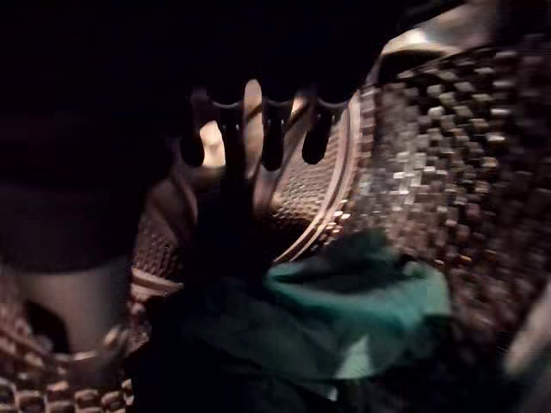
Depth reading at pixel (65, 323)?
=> 0.081m
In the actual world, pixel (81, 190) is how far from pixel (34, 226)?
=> 0.014m
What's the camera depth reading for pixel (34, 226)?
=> 0.062m
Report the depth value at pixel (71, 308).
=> 0.078m
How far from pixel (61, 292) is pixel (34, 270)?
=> 0.010m
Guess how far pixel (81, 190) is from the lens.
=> 0.062m
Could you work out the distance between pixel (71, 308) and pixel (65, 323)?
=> 0.007m
